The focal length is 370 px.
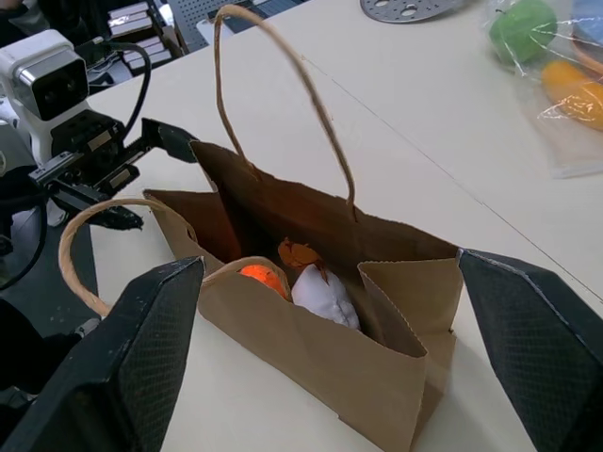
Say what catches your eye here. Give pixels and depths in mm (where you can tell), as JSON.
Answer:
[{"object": "orange plush carrot", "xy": [264, 278]}, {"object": "white-and-yellow plush egg", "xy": [325, 298], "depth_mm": 269}]

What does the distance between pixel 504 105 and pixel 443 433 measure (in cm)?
35.9

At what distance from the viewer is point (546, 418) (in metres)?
0.068

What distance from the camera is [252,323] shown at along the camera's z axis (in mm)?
249

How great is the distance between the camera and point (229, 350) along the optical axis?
0.996 feet

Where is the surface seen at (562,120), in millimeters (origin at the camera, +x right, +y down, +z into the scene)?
(285, -115, 396)

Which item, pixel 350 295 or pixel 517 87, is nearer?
pixel 350 295

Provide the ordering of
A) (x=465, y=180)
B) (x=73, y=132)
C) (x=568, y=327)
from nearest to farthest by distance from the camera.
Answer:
(x=568, y=327) → (x=73, y=132) → (x=465, y=180)

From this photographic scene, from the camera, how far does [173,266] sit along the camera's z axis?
8.8 cm

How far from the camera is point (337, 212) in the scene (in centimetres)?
23.0

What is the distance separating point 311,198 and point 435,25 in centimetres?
47.4

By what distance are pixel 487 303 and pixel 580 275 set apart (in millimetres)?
277

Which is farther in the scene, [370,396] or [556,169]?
[556,169]

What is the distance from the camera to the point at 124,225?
24.7 cm

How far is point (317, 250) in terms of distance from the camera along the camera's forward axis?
0.938ft

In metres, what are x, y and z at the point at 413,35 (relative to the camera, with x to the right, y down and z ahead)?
(0.175, -0.288, 0.555)

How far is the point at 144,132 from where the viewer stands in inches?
12.20

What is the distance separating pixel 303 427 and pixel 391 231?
15.9 centimetres
